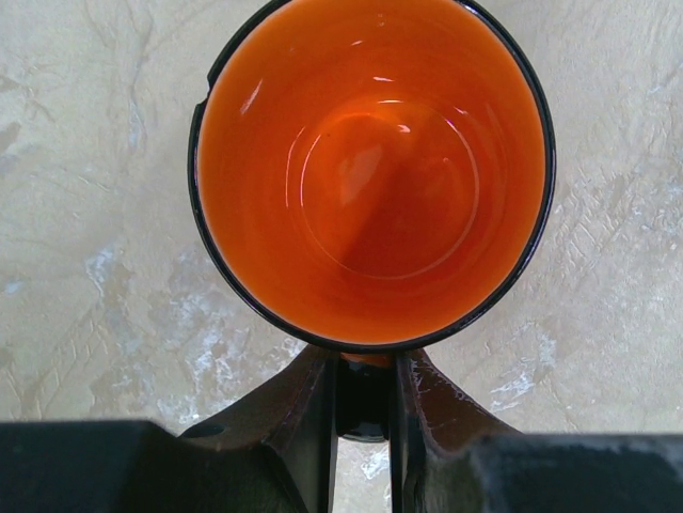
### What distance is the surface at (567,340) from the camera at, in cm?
~20.9 centimeters

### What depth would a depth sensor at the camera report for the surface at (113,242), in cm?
~23.9 centimeters

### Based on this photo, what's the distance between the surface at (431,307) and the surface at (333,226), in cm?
~4.9 centimeters

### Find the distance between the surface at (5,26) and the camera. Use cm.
~24.5 centimeters

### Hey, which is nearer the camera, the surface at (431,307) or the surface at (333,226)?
the surface at (431,307)

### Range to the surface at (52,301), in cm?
~24.4 centimeters

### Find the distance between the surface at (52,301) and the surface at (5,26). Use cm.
~13.7 centimeters

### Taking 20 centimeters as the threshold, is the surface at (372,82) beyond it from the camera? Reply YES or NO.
NO

